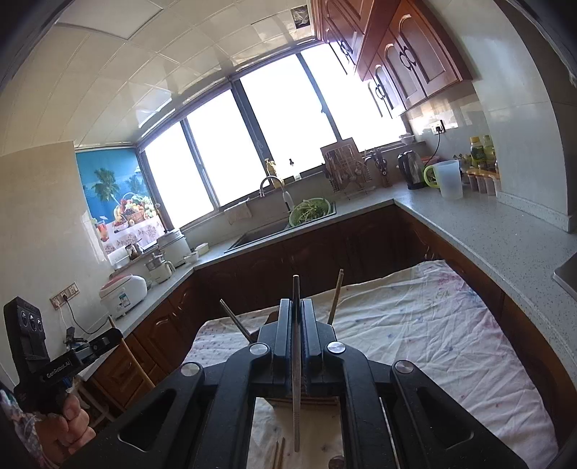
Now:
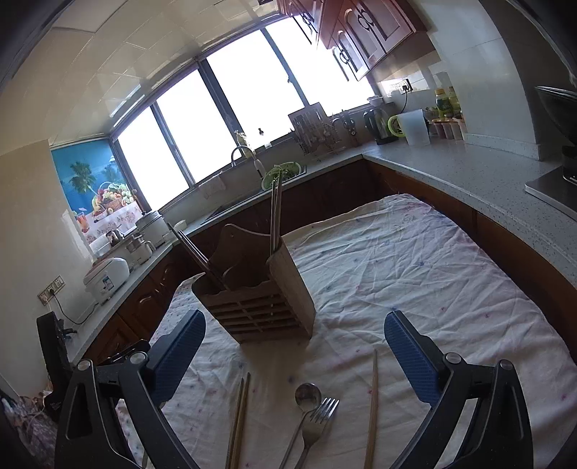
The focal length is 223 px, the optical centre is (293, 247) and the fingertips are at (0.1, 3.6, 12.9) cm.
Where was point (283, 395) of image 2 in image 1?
[317, 462]
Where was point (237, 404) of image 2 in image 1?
[271, 464]
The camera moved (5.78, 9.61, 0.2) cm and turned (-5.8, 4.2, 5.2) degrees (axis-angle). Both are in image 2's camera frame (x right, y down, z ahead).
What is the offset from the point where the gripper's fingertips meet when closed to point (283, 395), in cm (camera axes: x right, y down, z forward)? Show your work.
In image 1: (317, 462)
Lens distortion: too large to triangulate
Depth by eye ~ 23.9 cm
Right of the camera ~ -1.2 cm
Down from the camera ~ 18.9 cm
From the fingertips = (right, down, depth) - fingertips = (-1.2, 18.9, 23.9) - (0.1, 3.6, 12.9) = (-1.3, 15.3, 11.0) cm
Between the fingers? no
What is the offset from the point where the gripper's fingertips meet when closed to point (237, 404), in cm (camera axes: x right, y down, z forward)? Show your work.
In image 1: (271, 464)
Lens distortion: too large to triangulate
Depth by eye ~ 24.6 cm
Right of the camera ~ -7.8 cm
Down from the camera ~ 21.9 cm
From the fingertips = (right, down, depth) - fingertips = (-7.8, 21.9, 24.6) - (0.1, 3.6, 12.9) = (-7.9, 18.3, 11.7) cm
Between the fingers? no
